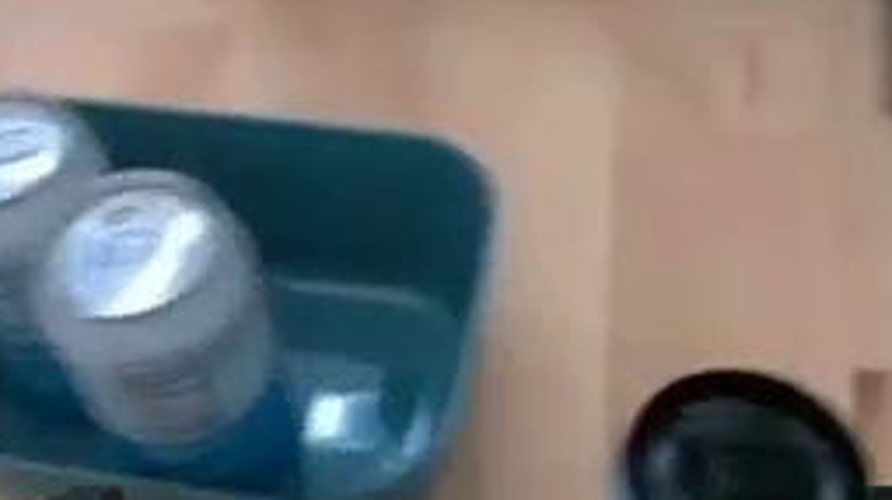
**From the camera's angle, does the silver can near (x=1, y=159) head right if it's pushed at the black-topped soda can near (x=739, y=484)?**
yes

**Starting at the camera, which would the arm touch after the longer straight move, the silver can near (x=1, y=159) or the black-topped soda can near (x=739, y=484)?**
the silver can

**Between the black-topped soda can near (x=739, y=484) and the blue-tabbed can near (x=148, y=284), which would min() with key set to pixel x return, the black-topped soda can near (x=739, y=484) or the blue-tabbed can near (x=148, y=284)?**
the blue-tabbed can

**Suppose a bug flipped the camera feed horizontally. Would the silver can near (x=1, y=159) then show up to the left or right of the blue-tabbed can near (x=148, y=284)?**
right

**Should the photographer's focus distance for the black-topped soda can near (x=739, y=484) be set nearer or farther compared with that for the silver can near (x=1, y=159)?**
nearer

